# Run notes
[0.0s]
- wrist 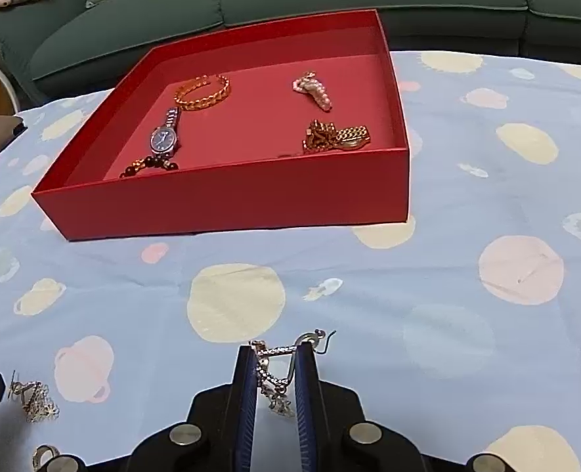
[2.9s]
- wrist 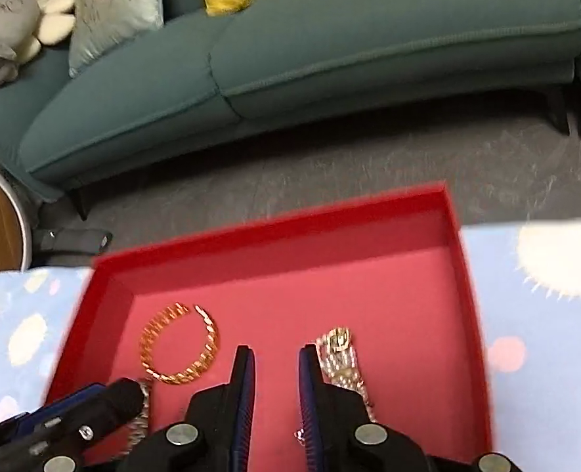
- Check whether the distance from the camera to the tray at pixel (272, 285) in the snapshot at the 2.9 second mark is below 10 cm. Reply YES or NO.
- NO.
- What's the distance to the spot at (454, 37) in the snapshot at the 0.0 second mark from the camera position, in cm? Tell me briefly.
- Maybe 77.4 cm.
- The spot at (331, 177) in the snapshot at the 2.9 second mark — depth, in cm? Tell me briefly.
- About 92.0 cm from the camera.
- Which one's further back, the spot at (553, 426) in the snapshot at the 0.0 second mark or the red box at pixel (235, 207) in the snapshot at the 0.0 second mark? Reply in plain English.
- the red box at pixel (235, 207) in the snapshot at the 0.0 second mark
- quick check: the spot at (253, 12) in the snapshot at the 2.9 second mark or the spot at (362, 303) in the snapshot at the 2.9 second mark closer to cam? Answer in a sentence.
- It's the spot at (362, 303) in the snapshot at the 2.9 second mark.
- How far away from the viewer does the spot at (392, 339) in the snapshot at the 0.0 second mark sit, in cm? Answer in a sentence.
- That's 17.2 cm.
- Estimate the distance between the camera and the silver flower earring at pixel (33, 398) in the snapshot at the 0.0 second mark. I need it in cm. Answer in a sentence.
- The silver flower earring at pixel (33, 398) in the snapshot at the 0.0 second mark sits about 18.2 cm away.
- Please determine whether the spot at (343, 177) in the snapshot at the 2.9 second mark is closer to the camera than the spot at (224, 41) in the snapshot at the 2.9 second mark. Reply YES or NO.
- NO.
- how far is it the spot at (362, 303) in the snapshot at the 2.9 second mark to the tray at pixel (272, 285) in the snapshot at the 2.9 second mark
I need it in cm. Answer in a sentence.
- I'd say 6.2 cm.
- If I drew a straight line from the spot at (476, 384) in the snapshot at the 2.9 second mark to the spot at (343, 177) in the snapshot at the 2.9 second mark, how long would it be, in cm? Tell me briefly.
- Straight line: 78.6 cm.
